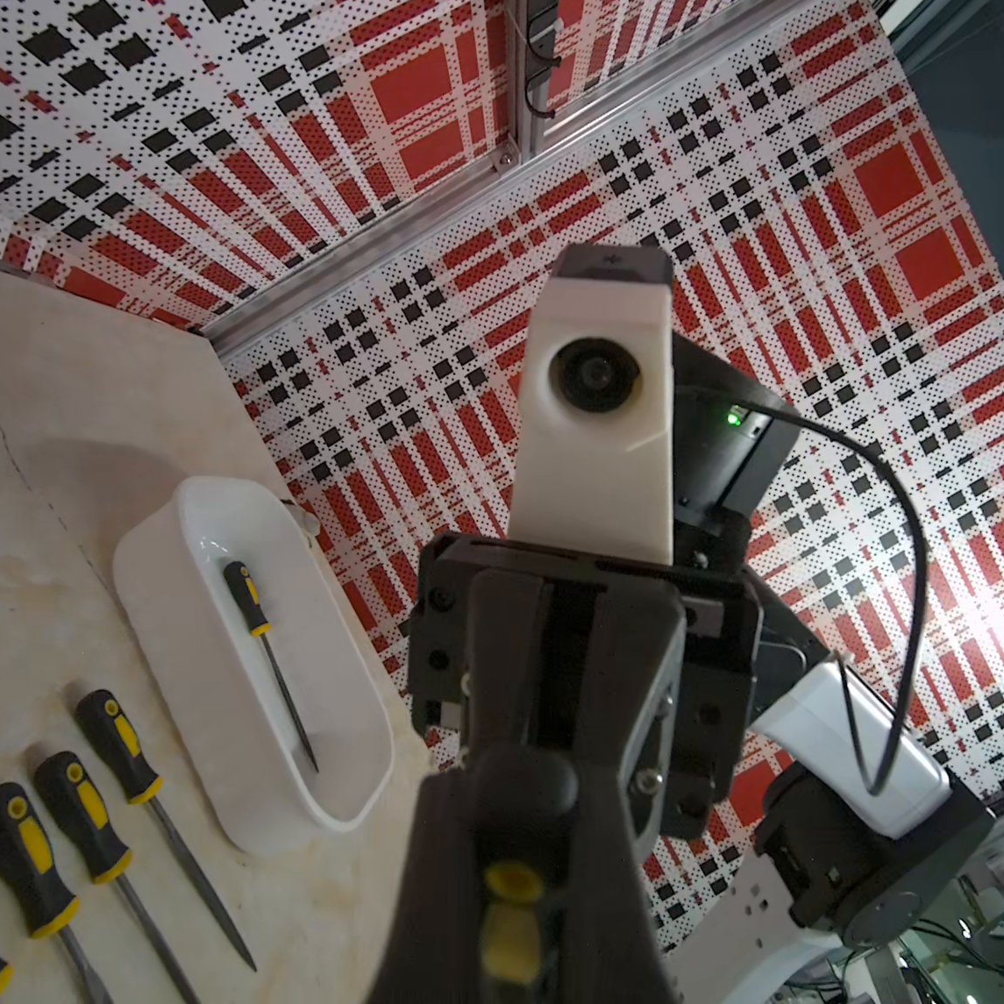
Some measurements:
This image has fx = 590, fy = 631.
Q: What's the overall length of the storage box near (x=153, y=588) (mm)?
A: Estimated 226 millimeters.
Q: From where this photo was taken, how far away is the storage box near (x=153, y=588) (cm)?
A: 37.3 centimeters.
